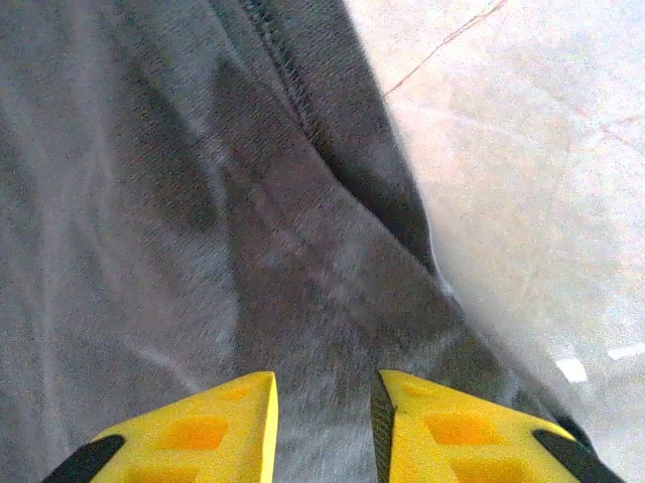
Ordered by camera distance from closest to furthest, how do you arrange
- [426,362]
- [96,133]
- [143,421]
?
[143,421]
[426,362]
[96,133]

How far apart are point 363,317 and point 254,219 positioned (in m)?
0.044

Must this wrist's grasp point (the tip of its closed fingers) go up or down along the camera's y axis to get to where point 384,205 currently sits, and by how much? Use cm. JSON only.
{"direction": "up", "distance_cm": 4.5}

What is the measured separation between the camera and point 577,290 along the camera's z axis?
9.0 centimetres

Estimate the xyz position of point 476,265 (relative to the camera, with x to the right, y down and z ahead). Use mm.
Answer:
(39, 6, 98)

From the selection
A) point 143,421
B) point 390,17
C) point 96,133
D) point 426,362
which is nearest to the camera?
point 143,421

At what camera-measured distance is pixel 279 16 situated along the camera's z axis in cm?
10.0

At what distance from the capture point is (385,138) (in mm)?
97

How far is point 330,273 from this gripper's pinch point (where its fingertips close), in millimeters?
35

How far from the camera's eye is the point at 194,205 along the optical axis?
12.5 centimetres

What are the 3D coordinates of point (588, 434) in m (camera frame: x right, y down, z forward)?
(0.068, 0.048, 0.099)

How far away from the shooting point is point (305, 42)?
0.100 metres

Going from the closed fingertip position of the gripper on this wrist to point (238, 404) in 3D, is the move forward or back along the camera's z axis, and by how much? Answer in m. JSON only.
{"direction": "back", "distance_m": 0.019}

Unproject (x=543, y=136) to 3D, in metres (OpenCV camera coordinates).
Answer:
(0.048, -0.023, 0.084)

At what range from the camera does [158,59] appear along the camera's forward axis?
4.58 inches

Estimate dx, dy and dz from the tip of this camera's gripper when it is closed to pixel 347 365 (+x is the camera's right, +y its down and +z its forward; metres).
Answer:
(0.007, 0.002, 0.025)

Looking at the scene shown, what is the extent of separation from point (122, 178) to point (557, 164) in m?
0.125

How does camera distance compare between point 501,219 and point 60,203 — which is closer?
point 501,219

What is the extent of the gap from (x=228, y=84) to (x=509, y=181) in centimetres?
7.9

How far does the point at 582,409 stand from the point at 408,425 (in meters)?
0.062

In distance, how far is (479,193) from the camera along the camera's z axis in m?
0.093

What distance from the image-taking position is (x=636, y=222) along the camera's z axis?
0.082m

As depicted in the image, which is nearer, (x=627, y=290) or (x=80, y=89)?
(x=627, y=290)

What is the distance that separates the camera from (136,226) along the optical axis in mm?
133

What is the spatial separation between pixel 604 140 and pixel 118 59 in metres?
0.133

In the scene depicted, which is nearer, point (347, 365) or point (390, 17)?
point (390, 17)

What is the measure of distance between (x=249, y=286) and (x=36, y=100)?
109 millimetres
